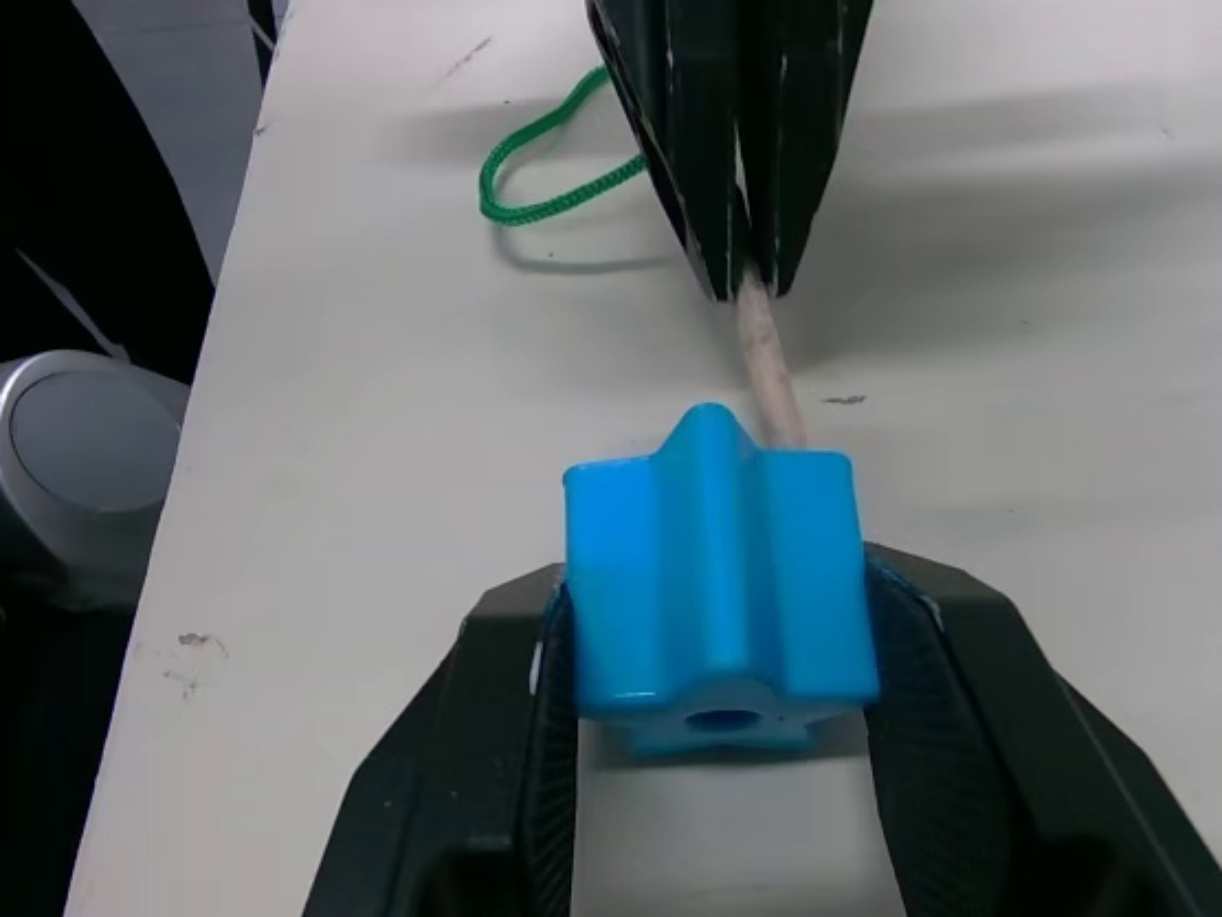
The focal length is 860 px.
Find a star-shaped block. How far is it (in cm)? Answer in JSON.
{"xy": [719, 583], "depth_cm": 7.7}
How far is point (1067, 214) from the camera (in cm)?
12.7
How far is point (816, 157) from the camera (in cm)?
9.8
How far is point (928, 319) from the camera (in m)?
0.119
